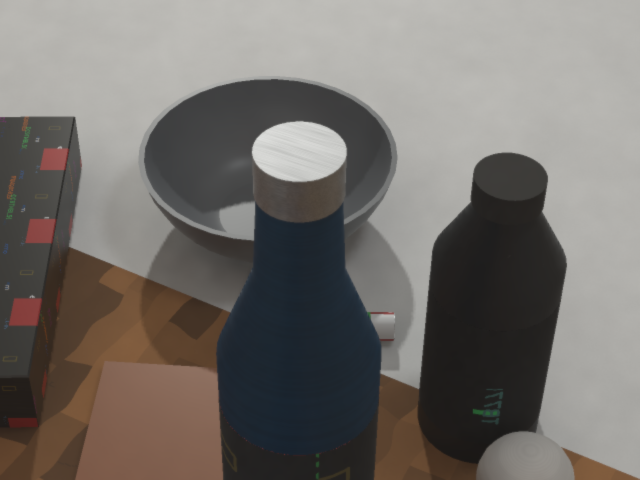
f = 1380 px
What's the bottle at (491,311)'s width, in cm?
5.5 cm.
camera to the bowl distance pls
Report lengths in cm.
77.5 cm.
